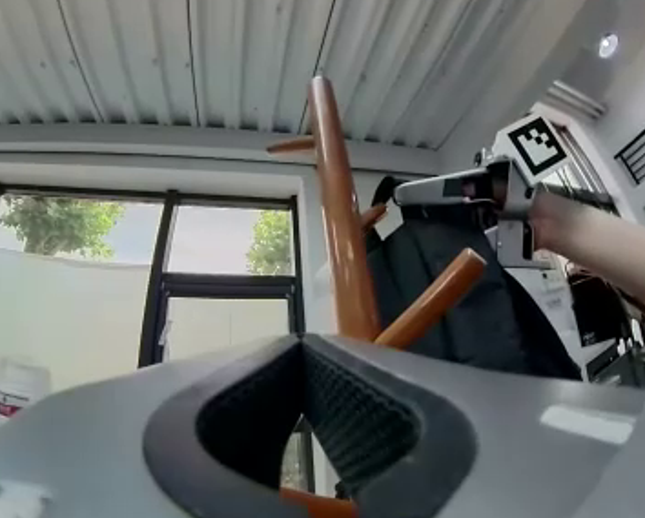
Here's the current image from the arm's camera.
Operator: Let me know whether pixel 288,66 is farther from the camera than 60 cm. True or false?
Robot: True.
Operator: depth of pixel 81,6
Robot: Its depth is about 72.5 cm.
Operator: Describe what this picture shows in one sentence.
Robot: A gripper is in front of a brown wooden stand with pegs and a black bag hanging from it, in a room with large windows and a ribbed ceiling, while an arm reaches in from the right with a device.
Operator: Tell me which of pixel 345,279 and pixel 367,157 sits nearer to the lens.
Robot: Pixel 345,279 is nearer.
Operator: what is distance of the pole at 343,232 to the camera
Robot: I'd estimate 22.1 cm.
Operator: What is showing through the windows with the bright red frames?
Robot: The window frames are black; trees and sky show through them.
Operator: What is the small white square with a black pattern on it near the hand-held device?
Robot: It is a printed fiducial marker.
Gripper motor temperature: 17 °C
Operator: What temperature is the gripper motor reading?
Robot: The gripper motor is reading 17 °C.
